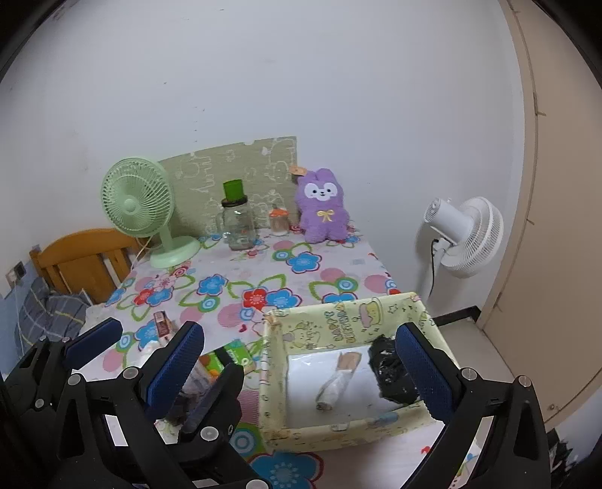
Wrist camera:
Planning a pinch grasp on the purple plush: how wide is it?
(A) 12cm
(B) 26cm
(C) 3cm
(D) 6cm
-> (A) 12cm
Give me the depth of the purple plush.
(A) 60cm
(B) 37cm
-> (A) 60cm
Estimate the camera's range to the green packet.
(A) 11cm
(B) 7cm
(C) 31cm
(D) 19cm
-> (C) 31cm
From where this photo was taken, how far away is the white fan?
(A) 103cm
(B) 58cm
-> (B) 58cm
